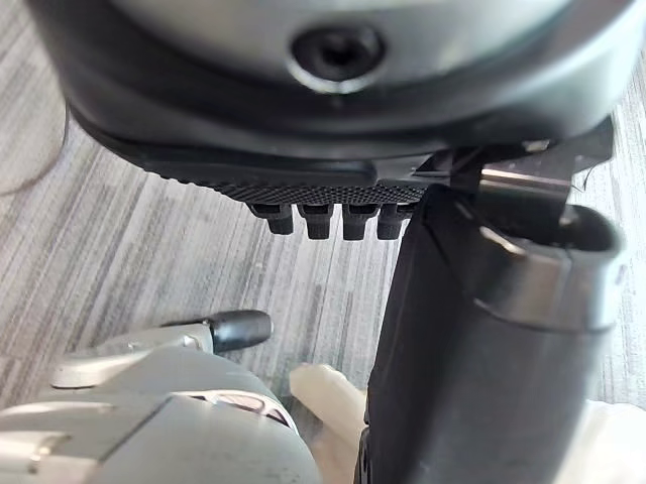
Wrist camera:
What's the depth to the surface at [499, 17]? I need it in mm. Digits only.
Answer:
38
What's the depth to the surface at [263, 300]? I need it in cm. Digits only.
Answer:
61.2
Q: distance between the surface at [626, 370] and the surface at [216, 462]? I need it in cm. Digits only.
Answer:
107.4
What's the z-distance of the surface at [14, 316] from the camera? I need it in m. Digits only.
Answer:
0.504
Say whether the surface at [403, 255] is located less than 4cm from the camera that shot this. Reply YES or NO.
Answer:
NO
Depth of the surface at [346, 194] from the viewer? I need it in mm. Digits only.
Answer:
85
